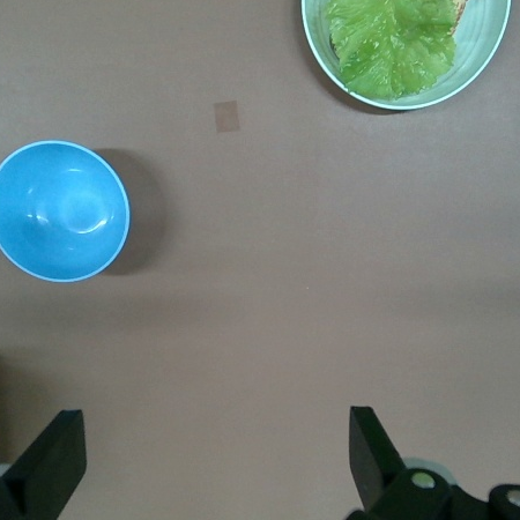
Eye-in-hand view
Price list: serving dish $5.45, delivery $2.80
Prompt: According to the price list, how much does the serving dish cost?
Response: $5.45

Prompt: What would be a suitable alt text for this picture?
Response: A robot gripper looks down on a blue bowl and a pale green bowl with lettuce on a greyish-brown surface.

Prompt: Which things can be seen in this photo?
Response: An empty blue bowl, a pale green bowl holding a lettuce leaf, and black gripper parts on a plain surface.

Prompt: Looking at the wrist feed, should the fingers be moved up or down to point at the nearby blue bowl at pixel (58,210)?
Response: up

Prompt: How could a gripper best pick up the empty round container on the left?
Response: Pinch it by the rim

